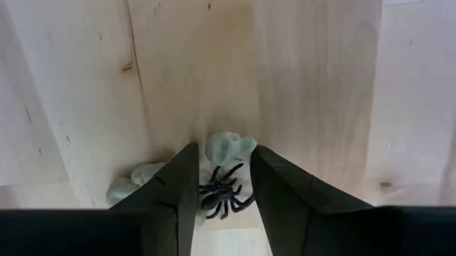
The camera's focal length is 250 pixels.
TCP correction for the black spider located at [222, 194]: Left: 0.1 inches, down: 0.6 inches.
